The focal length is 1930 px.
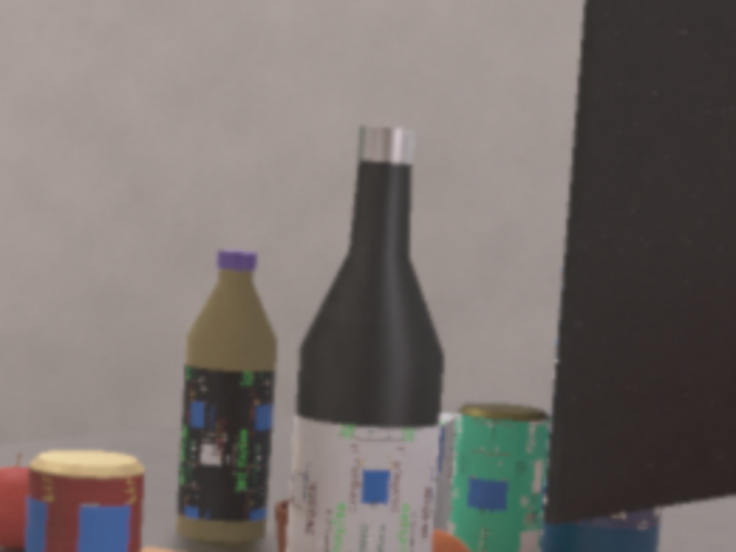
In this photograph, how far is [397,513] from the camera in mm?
986

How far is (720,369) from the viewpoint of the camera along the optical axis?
1.078m

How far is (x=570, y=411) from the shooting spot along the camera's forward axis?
3.176 feet

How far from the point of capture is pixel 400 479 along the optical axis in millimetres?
985

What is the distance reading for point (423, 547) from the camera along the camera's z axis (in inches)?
39.43

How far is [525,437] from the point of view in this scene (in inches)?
52.54

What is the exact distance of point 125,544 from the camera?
0.909m
